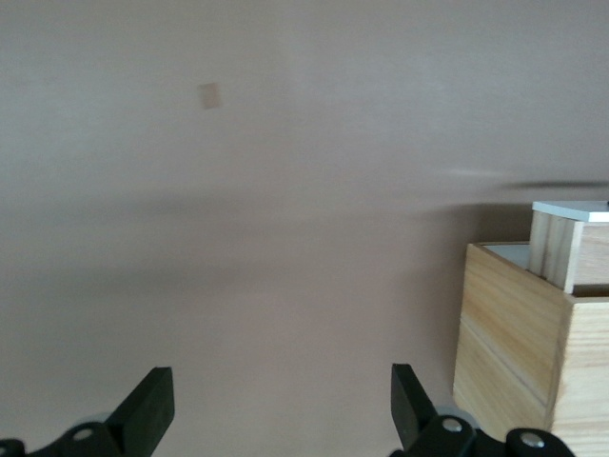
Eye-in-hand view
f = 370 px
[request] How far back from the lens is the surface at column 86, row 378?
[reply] About 0.545m.
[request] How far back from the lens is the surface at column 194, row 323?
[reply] About 0.530m.
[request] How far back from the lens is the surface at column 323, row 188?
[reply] About 0.491m.
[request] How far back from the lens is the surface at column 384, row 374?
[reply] About 0.566m.
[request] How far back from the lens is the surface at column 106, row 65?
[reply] About 0.443m.
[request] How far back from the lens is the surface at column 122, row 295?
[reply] About 0.515m.
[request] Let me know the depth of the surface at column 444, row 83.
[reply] About 0.465m.
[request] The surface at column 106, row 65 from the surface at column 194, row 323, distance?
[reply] About 0.354m.
